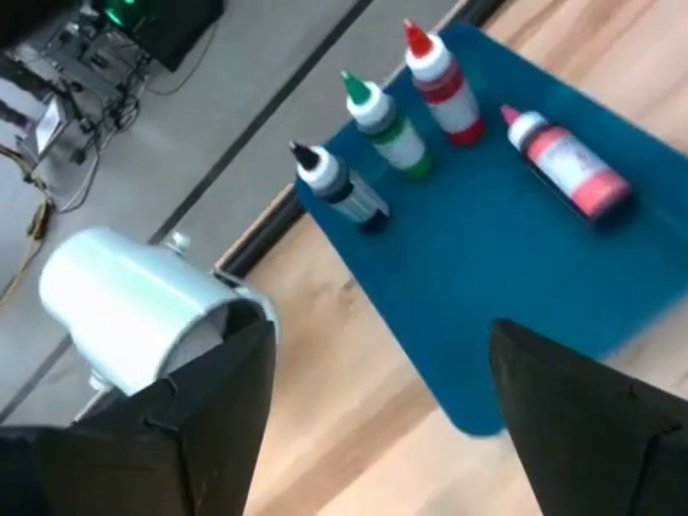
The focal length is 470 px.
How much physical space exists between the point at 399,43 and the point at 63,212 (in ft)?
7.342

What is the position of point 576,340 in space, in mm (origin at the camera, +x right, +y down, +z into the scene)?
(150, 53, 298)

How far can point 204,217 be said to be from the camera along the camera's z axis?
6.567 feet

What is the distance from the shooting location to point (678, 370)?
264 millimetres

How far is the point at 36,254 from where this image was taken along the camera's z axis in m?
2.791

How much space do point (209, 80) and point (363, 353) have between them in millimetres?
2315

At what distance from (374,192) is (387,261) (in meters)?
0.059

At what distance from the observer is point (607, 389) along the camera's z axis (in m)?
0.070

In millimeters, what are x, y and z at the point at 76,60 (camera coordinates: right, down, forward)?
(-1566, -1154, 2706)

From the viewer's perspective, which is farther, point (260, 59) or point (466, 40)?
point (260, 59)

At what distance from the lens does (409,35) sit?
31.2 centimetres

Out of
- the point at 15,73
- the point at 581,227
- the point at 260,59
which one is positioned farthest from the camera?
the point at 15,73

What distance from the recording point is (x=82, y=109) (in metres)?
3.047

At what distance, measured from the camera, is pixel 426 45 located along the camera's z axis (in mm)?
314

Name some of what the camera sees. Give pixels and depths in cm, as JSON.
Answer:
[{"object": "blue tray", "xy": [528, 273], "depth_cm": 32.9}]

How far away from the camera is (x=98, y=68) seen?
9.378ft

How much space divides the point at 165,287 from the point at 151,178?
2257 mm

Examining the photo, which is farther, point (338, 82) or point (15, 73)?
point (15, 73)
